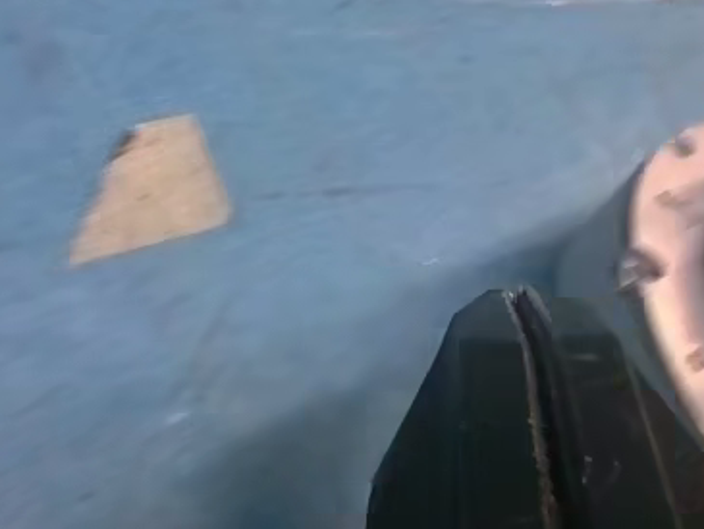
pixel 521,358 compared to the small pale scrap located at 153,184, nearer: Pixel 521,358.
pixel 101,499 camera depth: 111 mm.
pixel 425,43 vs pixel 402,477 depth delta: 120 mm.
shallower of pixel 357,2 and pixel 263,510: Pixel 263,510.
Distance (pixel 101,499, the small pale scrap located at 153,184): 56 mm.
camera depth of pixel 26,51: 145 mm.
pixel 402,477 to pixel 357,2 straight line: 145 mm.
